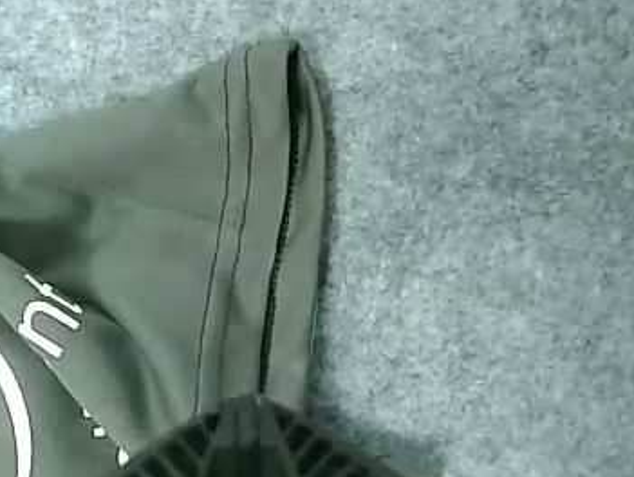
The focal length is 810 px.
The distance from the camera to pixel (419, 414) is 241 millimeters.
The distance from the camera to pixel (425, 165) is 239 millimeters.
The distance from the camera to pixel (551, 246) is 238 millimeters.
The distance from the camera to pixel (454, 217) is 239 millimeters.
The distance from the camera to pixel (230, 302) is 227 millimeters.
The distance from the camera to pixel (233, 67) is 228 millimeters.
